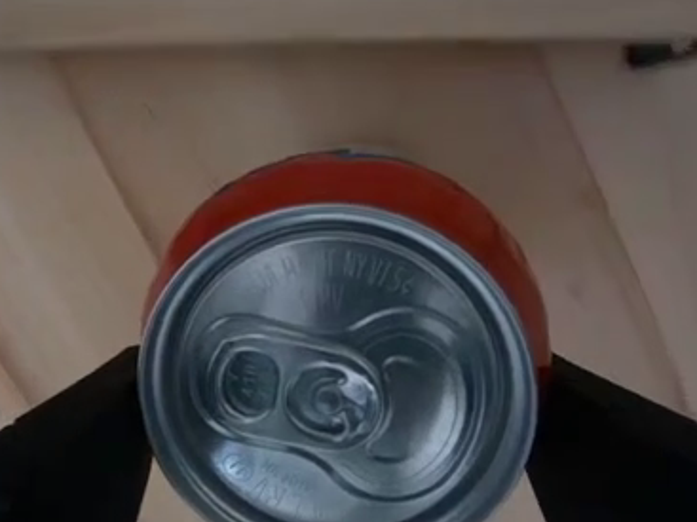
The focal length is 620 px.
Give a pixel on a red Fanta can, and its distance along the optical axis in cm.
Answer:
(342, 372), 8.1 cm

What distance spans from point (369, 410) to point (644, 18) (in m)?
0.11

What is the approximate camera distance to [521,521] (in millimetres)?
213

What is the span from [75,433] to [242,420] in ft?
0.07

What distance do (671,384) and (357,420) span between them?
0.505 ft

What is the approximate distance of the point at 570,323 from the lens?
0.648ft

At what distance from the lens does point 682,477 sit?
0.226 feet

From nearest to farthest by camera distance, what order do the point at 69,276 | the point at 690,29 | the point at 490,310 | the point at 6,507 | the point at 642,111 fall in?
the point at 6,507 → the point at 490,310 → the point at 690,29 → the point at 642,111 → the point at 69,276

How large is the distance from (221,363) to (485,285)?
3.6 centimetres

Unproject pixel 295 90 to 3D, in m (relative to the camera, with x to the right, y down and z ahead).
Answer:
(-0.017, -0.053, 0.191)

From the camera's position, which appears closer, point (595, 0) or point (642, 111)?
point (595, 0)

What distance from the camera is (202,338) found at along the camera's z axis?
0.08 metres

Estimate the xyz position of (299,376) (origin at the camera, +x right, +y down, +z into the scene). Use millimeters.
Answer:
(-7, 15, 81)

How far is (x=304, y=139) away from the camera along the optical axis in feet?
0.64

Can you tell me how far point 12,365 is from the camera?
0.22 meters

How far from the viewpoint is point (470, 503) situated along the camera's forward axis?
0.08 metres

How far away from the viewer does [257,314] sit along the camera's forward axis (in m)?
0.08

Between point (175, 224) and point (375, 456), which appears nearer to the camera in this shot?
point (375, 456)
